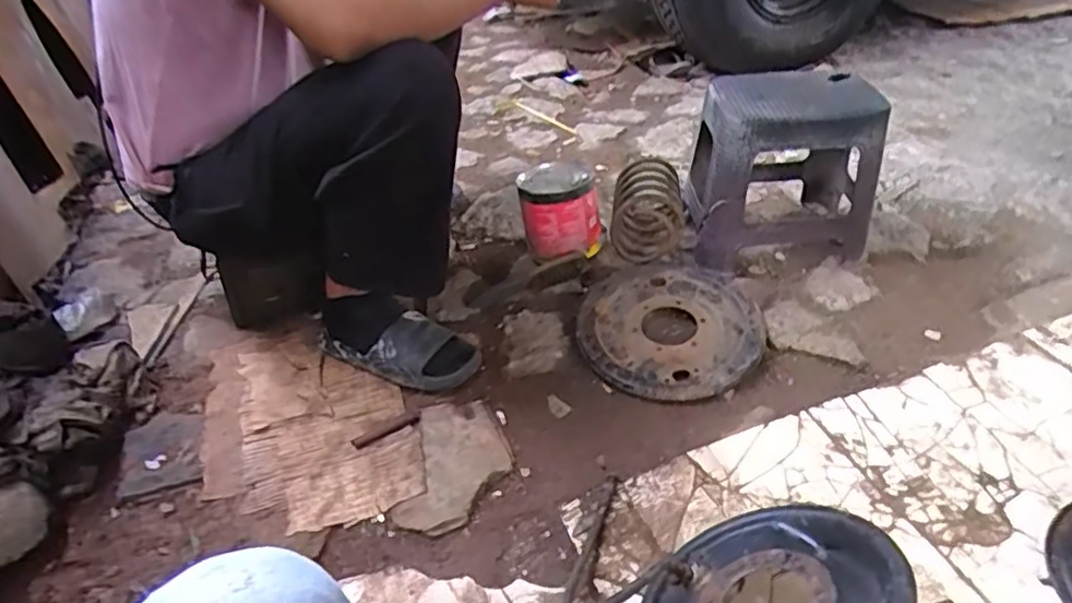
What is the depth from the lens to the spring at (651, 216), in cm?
135.9
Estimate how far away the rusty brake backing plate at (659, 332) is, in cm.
116.4
